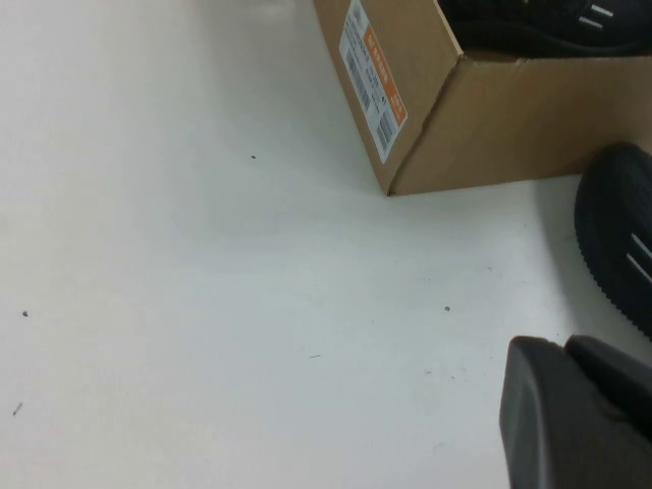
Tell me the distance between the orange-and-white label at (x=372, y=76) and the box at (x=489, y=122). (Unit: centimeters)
around 8.7 centimeters

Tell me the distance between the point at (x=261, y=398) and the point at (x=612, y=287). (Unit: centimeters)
around 24.3 centimeters

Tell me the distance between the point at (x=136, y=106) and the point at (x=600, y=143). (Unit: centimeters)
around 31.9 centimeters

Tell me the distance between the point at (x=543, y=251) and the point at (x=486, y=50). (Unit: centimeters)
around 18.0 centimeters

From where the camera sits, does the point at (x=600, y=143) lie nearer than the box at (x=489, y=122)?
no

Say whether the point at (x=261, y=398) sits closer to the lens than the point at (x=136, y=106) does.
yes

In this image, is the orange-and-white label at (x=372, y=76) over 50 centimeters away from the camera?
no

